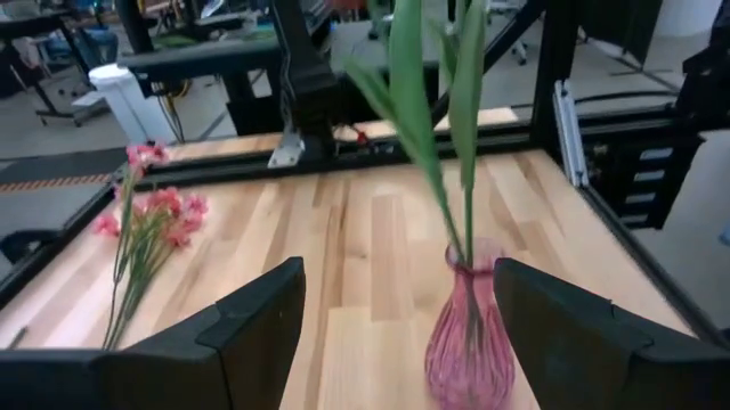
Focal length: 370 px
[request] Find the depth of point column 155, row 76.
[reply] 34.6 in
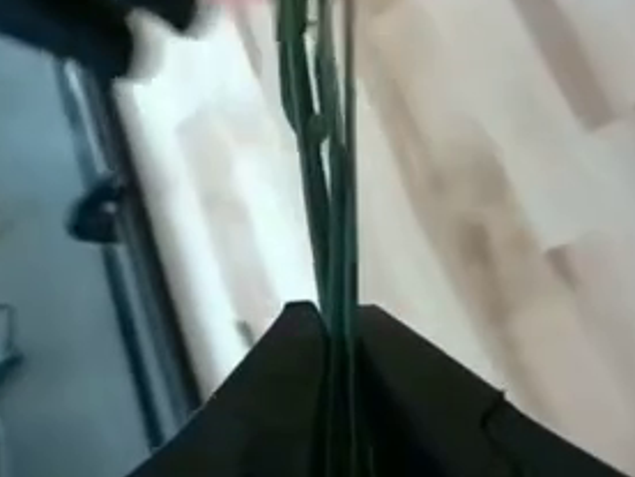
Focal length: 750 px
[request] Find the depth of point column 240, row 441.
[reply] 2.6 in
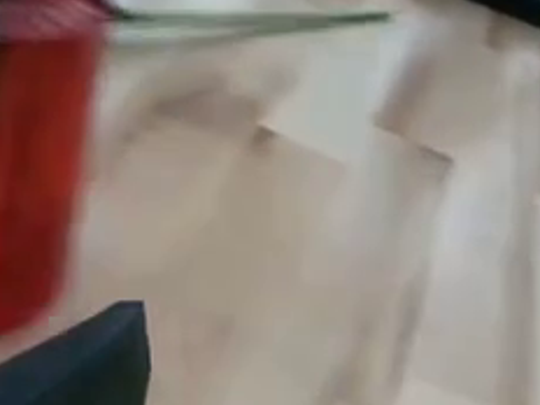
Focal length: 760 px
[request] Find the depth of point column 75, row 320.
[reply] 8.6 in
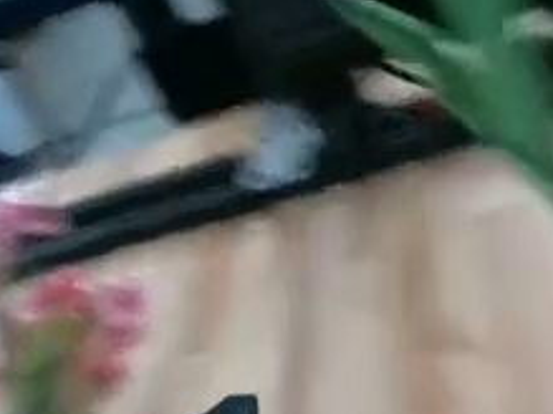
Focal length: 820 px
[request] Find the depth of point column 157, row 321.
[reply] 23.8 in
